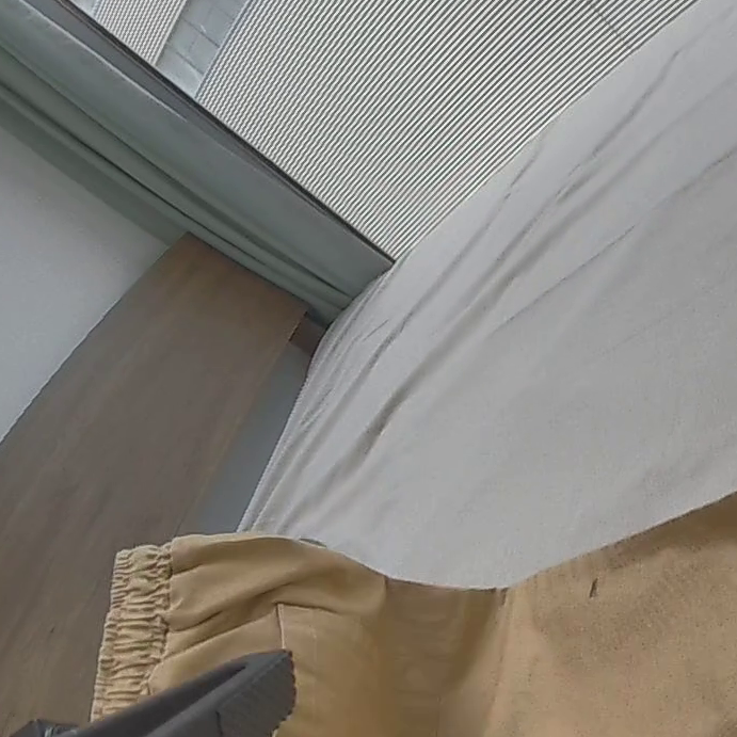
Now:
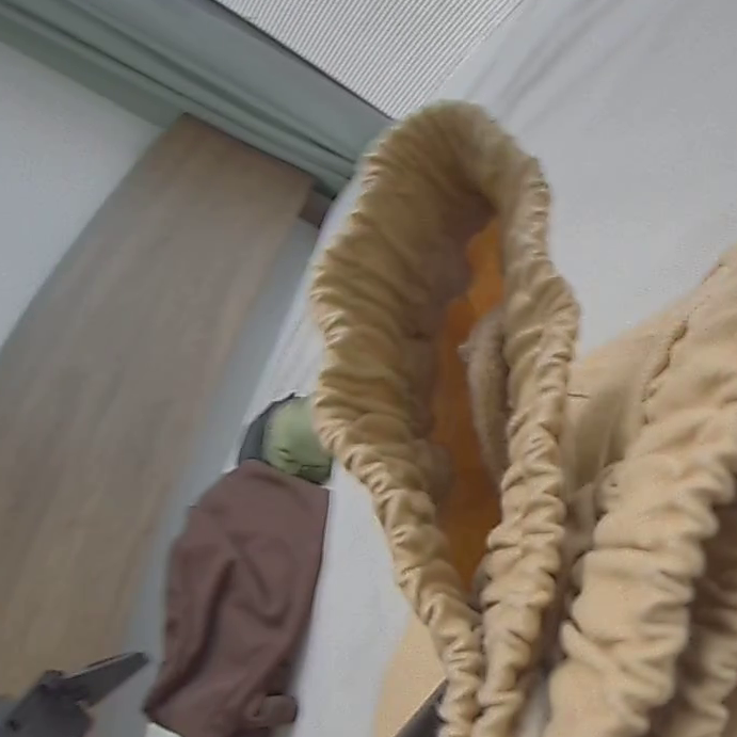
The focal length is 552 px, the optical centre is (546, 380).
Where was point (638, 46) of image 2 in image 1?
[610, 264]
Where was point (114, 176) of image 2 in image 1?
[117, 289]
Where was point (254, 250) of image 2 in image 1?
[246, 376]
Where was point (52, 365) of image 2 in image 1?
[45, 472]
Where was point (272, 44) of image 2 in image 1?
[276, 177]
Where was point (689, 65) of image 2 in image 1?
[651, 302]
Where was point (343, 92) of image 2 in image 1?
[340, 228]
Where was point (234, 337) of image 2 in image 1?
[221, 459]
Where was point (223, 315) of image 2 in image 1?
[212, 436]
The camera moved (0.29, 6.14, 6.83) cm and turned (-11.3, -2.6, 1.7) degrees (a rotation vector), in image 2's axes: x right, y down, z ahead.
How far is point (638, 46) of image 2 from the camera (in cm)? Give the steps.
In image 1: (610, 264)
Lens distortion: too large to triangulate
Depth ≈ 39.1 cm
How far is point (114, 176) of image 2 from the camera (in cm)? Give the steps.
In image 1: (117, 289)
Lens distortion: too large to triangulate
Depth ≈ 105.1 cm
